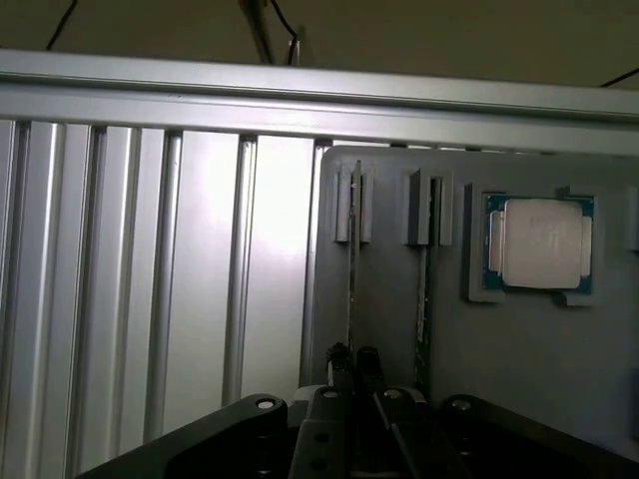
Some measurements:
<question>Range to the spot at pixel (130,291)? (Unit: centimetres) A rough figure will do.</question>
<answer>That's 20 cm.</answer>
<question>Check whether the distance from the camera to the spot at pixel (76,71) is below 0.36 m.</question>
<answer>yes</answer>
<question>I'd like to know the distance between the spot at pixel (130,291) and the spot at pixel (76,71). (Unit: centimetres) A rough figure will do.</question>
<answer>My estimate is 12 cm.</answer>
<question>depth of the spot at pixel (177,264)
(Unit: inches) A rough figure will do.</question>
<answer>Approximately 8 in.</answer>
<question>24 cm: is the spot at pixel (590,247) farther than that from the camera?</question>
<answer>no</answer>
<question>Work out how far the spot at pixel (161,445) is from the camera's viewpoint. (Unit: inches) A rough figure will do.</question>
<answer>About 3 in from the camera.</answer>
